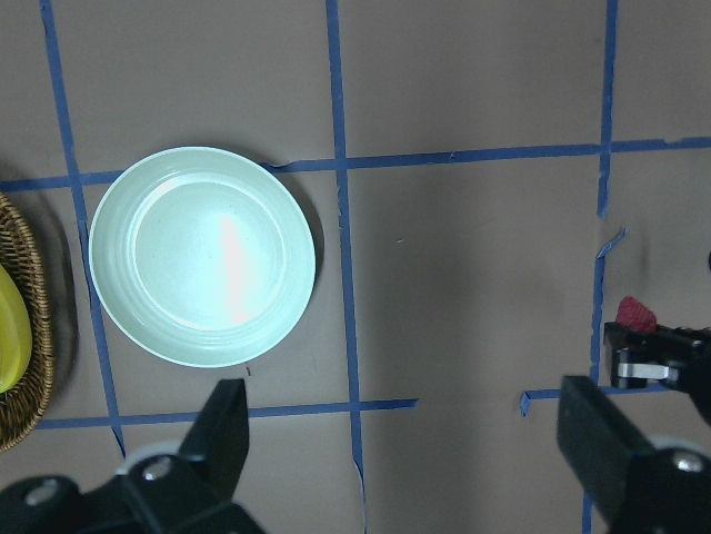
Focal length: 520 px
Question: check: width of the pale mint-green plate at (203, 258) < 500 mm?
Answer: Yes.

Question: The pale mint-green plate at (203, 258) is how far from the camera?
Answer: About 18.7 in.

